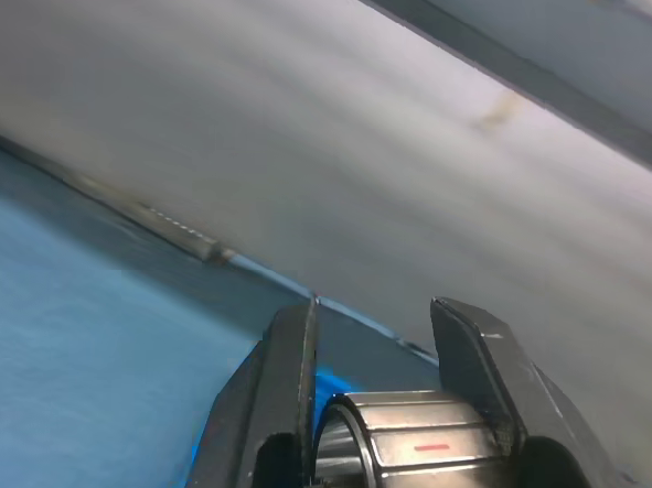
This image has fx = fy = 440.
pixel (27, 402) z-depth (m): 0.268
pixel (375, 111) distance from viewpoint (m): 0.647
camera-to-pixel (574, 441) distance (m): 0.059
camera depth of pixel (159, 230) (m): 0.652
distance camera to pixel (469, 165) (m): 0.658
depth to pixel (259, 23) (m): 0.623
